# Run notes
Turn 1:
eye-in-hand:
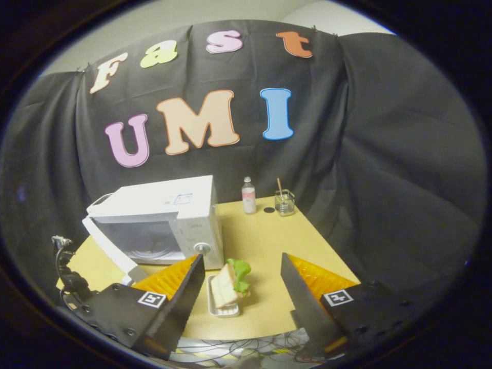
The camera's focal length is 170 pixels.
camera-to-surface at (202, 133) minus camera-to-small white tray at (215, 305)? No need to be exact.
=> 41 cm
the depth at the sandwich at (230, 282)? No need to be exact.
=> 31 cm
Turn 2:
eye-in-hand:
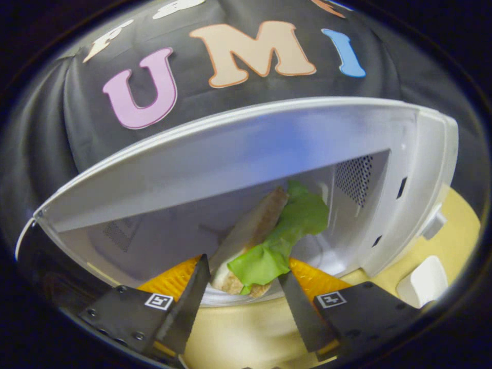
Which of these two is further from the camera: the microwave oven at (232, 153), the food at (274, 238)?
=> The food
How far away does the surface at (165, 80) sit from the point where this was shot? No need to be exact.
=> 36 cm
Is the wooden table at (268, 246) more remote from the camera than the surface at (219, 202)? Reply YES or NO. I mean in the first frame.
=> NO
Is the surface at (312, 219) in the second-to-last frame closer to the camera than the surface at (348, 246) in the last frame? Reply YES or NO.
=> NO
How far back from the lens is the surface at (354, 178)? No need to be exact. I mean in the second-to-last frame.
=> 80 cm
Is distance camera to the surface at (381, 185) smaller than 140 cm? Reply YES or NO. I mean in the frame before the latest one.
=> YES
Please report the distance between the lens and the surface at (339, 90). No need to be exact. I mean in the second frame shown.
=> 43 cm
